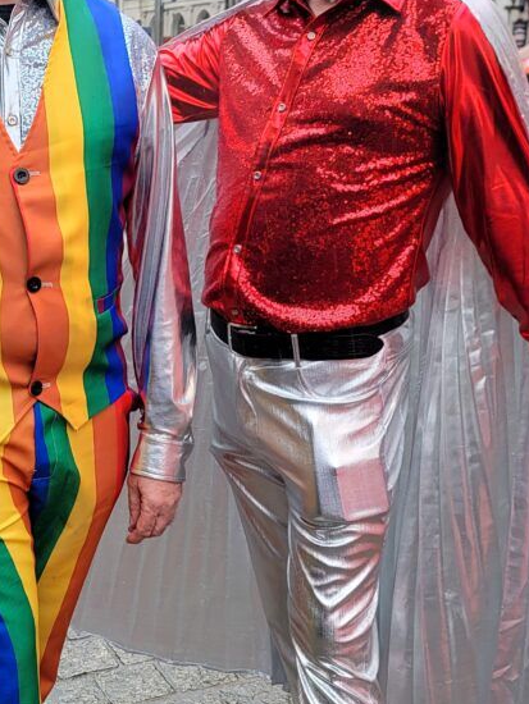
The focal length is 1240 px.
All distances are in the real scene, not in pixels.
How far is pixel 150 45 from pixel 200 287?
26.8 inches

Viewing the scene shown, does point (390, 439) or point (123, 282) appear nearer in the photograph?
point (390, 439)

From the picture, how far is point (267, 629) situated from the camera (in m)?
2.87

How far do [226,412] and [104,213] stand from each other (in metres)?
0.53

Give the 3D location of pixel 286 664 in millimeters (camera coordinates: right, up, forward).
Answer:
(45, -657, 2608)

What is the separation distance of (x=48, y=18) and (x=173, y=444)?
80cm

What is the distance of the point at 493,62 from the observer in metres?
2.20

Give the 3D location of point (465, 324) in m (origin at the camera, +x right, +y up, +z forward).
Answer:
(0.40, 0.05, 2.50)

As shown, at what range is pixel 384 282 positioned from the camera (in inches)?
89.5

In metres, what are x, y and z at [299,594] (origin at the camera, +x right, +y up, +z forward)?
(0.06, -0.45, 2.31)

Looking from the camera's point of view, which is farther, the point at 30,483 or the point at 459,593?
the point at 459,593

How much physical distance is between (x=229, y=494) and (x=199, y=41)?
993 millimetres

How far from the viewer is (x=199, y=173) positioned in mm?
2779

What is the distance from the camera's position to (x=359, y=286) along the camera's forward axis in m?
2.26

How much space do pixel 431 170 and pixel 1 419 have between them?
0.91 m

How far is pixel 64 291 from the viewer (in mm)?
2063

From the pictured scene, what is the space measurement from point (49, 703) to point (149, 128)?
5.93 feet

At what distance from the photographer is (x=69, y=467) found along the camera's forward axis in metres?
2.12

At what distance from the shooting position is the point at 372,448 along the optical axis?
2259 millimetres

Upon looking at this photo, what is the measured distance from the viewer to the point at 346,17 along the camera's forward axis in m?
2.28
